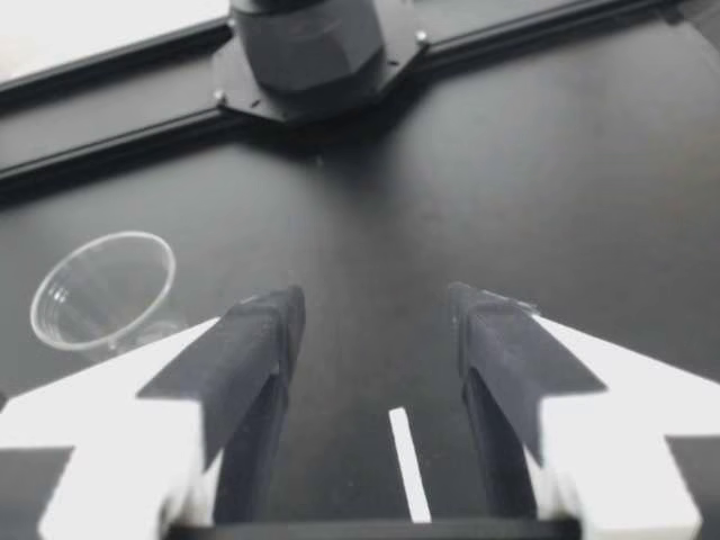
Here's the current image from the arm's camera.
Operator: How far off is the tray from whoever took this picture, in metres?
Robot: no tray visible
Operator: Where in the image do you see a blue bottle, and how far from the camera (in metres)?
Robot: blue bottle not found
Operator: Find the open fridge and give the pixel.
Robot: open fridge not visible
Operator: What is the true 3D distance from the spot at (306,468) to the spot at (297,36), in metres?
Robot: 0.340
Operator: Work out how far the spot at (433,137) is from the camera's viewpoint. In metres, please.
Robot: 0.567
